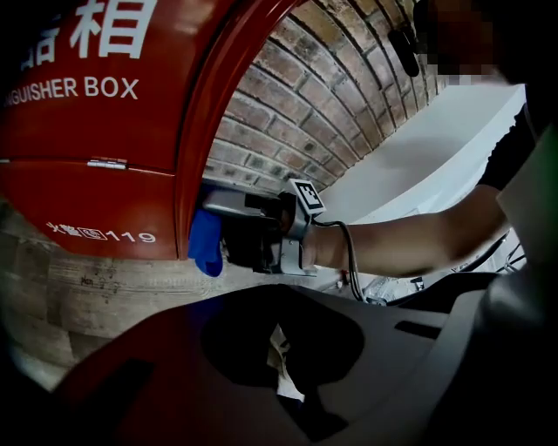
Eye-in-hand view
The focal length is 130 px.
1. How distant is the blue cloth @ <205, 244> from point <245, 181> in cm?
31.9
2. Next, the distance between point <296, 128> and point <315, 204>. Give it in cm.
23.0
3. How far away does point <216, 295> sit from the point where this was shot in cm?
32.0
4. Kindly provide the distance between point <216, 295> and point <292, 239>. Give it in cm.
29.9
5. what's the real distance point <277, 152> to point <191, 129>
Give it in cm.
32.2
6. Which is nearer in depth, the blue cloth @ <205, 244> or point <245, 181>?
blue cloth @ <205, 244>
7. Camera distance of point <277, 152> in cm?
34.8
